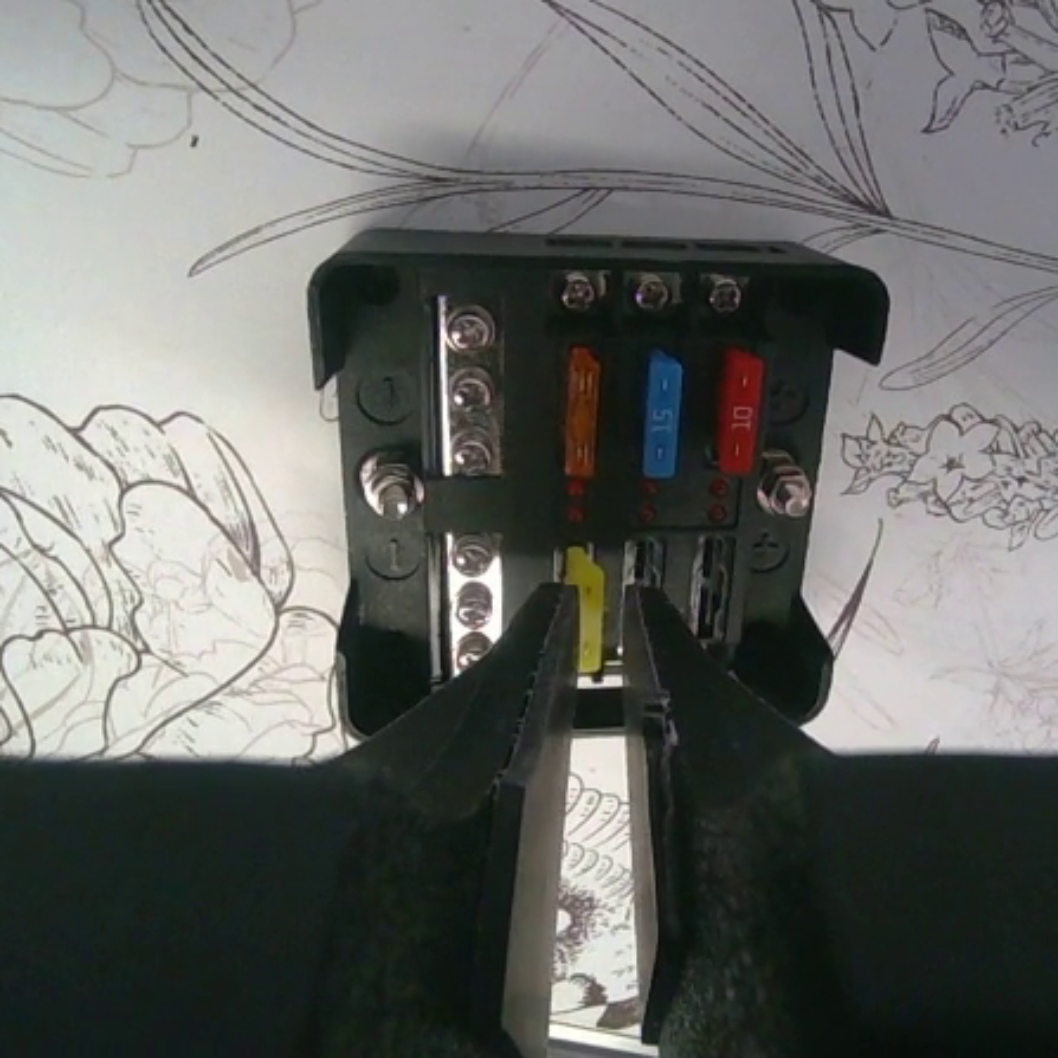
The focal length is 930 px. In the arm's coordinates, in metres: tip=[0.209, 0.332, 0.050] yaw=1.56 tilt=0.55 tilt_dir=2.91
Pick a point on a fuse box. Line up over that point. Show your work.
Fuse box: at (590, 491)
Where the gripper would land: (569, 568)
Offset right in the image ~ 0.004 m
Offset up in the image ~ 0.015 m
Image right, in the arm's axes = (cos(yaw), sin(yaw)) = (cos(1.56), sin(1.56)) = (0.011, 1.000)
Image up, in the arm's axes = (-sin(yaw), cos(yaw)) = (-1.000, 0.011)
Move = offset right * image right + offset up * image up = 0.004 * (0.011, 1.000) + 0.015 * (-1.000, 0.011) = (-0.015, 0.004) m
New position = tip + move = (0.209, 0.332) + (-0.015, 0.004) = (0.194, 0.336) m
Length of the move = sqrt((-0.015)**2 + 0.004**2) = 0.016 m
Lined up already (within 0.02 m)? 0.016 < 0.02, so yes
